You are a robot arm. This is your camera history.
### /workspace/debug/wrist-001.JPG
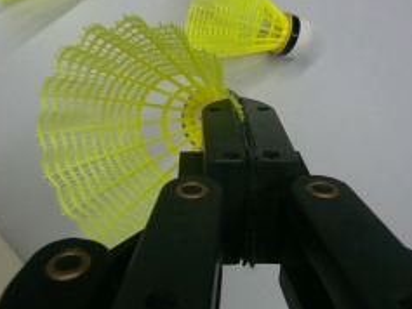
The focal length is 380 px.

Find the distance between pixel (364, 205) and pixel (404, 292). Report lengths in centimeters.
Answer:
2.3 cm.
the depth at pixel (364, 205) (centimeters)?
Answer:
7.4 cm.
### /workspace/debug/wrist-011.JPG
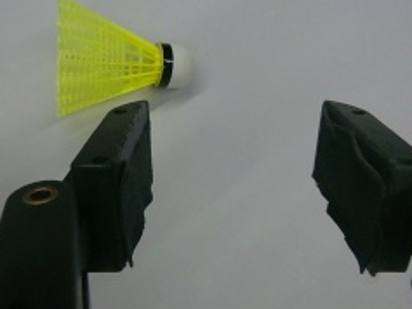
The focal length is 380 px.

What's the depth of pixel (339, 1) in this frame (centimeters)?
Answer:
27.0 cm.
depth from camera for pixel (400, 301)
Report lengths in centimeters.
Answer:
21.6 cm.
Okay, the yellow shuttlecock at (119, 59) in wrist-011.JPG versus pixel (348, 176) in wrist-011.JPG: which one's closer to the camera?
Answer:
Pixel (348, 176) in wrist-011.JPG.
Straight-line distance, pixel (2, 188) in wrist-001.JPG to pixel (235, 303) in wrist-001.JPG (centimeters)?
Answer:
15.0 cm.
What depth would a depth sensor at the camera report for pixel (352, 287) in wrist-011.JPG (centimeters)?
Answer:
21.5 cm.
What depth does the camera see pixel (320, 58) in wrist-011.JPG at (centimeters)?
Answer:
25.5 cm.
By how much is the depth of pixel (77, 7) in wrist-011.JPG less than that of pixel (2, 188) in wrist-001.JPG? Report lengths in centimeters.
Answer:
2.9 cm.
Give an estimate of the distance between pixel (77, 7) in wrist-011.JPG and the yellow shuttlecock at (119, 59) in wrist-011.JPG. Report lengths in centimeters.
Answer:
3.3 cm.
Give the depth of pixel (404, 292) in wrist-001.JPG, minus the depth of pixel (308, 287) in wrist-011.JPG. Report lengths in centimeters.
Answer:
-16.0 cm.
